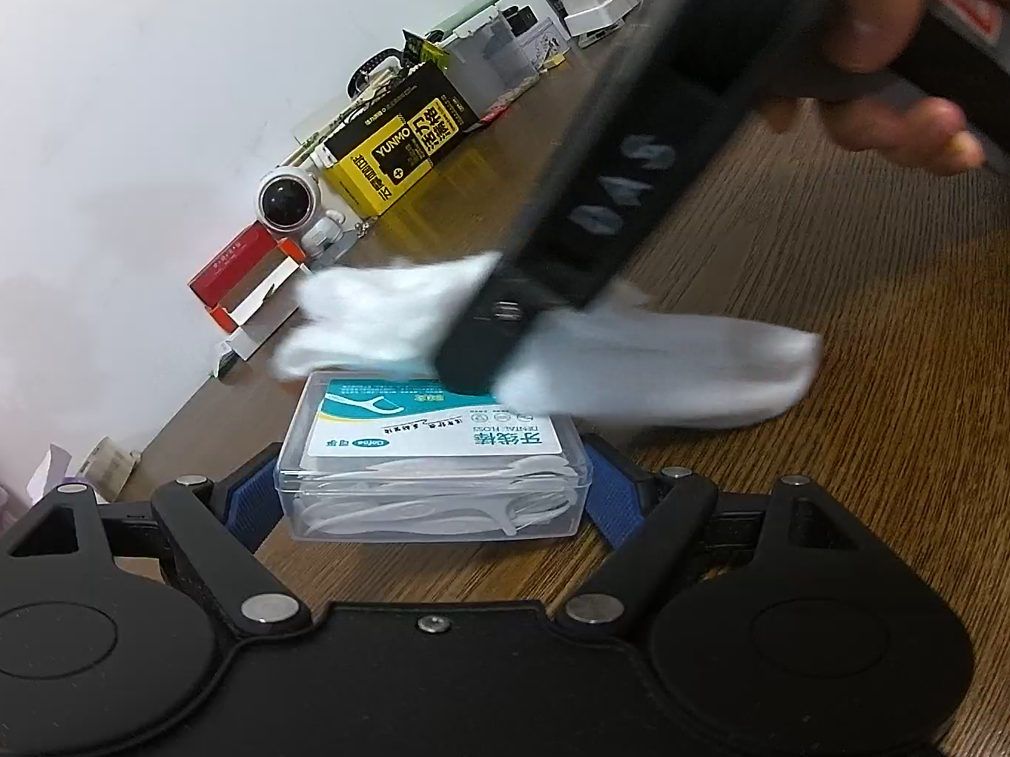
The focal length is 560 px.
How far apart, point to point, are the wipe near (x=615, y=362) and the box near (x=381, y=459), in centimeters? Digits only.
6.3
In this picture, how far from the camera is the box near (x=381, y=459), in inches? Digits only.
4.8
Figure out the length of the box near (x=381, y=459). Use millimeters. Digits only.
72
